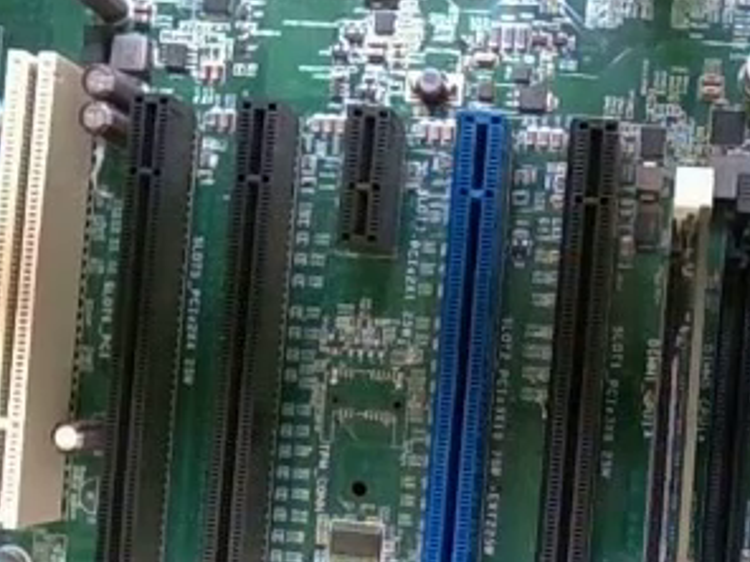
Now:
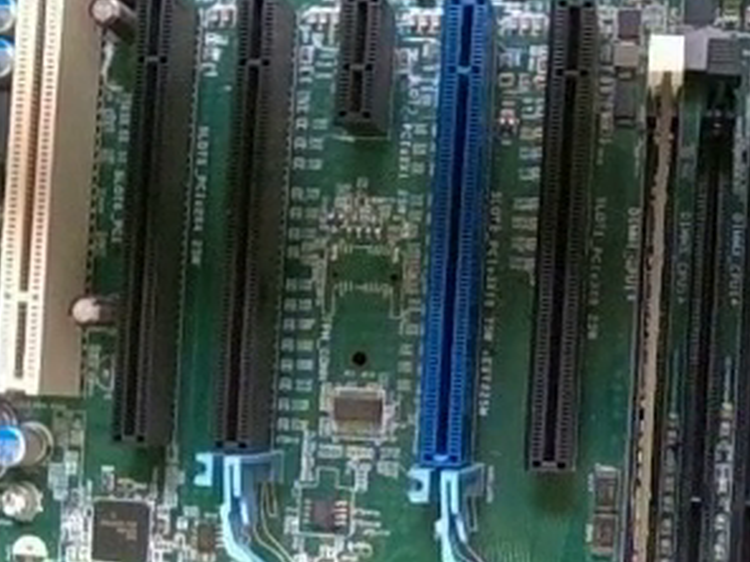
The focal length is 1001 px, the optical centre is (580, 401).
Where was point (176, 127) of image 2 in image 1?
[169, 242]
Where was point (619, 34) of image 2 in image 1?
[642, 153]
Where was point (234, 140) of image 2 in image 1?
[230, 257]
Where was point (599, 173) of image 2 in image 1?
[617, 300]
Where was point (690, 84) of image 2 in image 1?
[718, 213]
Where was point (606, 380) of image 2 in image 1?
[620, 522]
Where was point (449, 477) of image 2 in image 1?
out of view
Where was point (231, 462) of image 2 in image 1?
out of view
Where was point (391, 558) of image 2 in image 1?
out of view
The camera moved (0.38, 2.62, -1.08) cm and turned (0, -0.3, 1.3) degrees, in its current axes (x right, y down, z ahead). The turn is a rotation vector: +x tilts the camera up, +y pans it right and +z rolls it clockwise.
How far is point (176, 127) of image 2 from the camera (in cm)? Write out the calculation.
Same point in image 1: (169, 242)
Lens distortion: small
Without the rotation = (169, 242) rotated by (0, 0.3, -1.3) degrees = (172, 252)
Parallax in y = 252 - 127 = 125 px
Pixels from centre = 252 - 401 = -149 px
Depth = (focal length * move down - pixels from centre * move ahead) / parallax = (1001 * 2.62 - (-149) * (-1.08)) / 125 = (2622.62 - 160.92) / 125 = 2461.7 / 125 = 19.7 cm
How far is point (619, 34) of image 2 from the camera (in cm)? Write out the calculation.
Same point in image 1: (642, 153)
Lens distortion: small
Without the rotation = (642, 153) rotated by (0, 0.3, -1.3) degrees = (642, 152)
Parallax in y = 152 - 34 = 118 px
Pixels from centre = 152 - 401 = -249 px
Depth = (focal length * move down - pixels from centre * move ahead) / parallax = (1001 * 2.62 - (-249) * (-1.08)) / 118 = (2622.62 - 268.92) / 118 = 2353.7 / 118 = 19.9 cm
